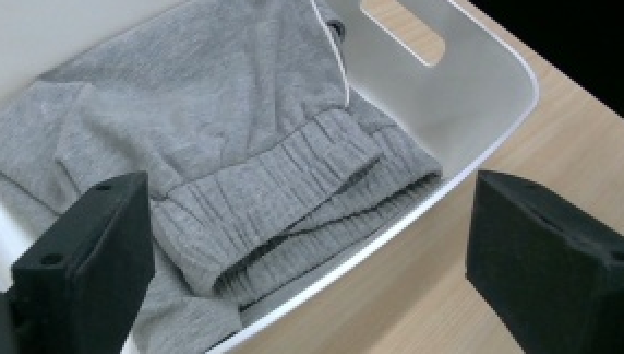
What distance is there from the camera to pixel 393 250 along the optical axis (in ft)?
0.944

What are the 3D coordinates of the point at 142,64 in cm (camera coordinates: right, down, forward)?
(-9.8, -6.5, 26.7)

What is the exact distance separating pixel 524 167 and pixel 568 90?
136mm

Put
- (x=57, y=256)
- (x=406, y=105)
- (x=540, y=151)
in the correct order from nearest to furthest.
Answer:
(x=57, y=256)
(x=406, y=105)
(x=540, y=151)

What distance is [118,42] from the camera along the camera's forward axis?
265 millimetres

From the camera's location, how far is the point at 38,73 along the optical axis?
0.818 ft

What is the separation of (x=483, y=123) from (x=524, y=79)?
0.114ft

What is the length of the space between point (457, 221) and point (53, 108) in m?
0.253

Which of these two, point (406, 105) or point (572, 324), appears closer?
point (572, 324)

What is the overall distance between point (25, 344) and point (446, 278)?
0.847 ft

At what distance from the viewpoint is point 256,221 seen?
0.229 m

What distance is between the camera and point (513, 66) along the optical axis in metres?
0.270

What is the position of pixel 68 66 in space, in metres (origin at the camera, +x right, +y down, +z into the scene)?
(-0.138, -0.062, 0.256)

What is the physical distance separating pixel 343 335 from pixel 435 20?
0.635ft

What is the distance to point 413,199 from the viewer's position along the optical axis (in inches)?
10.32

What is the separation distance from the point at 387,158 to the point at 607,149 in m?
0.260

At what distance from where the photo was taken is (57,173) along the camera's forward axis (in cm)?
21.2

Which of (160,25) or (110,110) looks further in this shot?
(160,25)

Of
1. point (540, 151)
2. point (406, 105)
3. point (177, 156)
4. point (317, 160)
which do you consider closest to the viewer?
point (177, 156)

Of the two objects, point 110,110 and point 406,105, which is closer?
point 110,110

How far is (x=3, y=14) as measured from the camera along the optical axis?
21.7cm

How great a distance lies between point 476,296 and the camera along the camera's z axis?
28.8 cm

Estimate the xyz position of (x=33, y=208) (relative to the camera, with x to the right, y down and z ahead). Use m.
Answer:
(-0.134, 0.015, 0.218)
